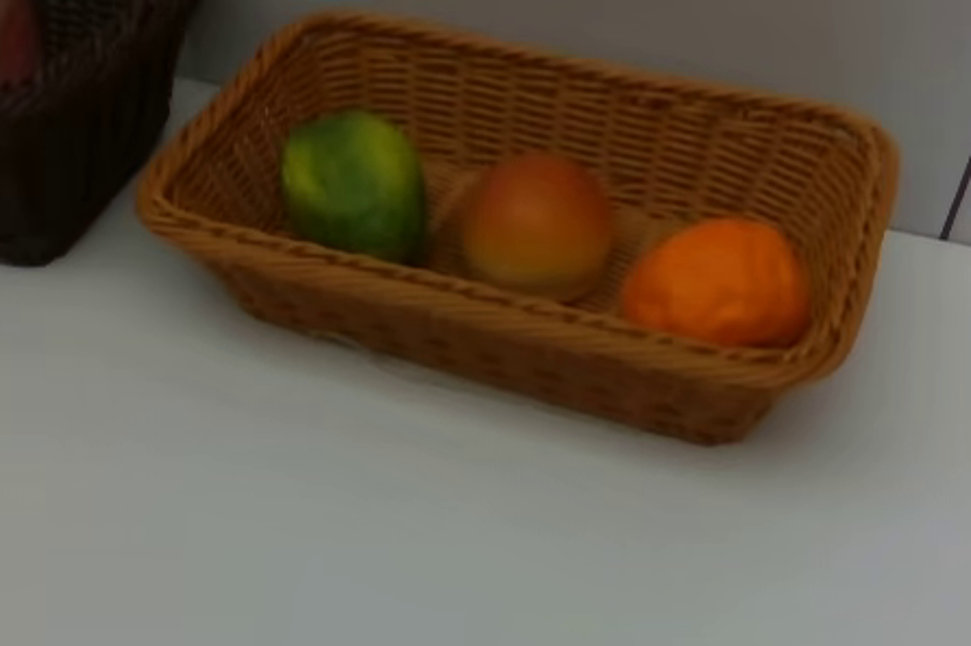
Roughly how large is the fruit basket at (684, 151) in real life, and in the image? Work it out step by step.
Physical size ≈ 28.1 cm
Opposite edges: (186, 130), (868, 300)
Size in pixels = √((868 − 186)² + (300 − 130)²) = 703 px
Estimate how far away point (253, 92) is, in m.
0.574
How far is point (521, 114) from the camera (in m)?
0.605
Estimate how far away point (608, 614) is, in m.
0.476
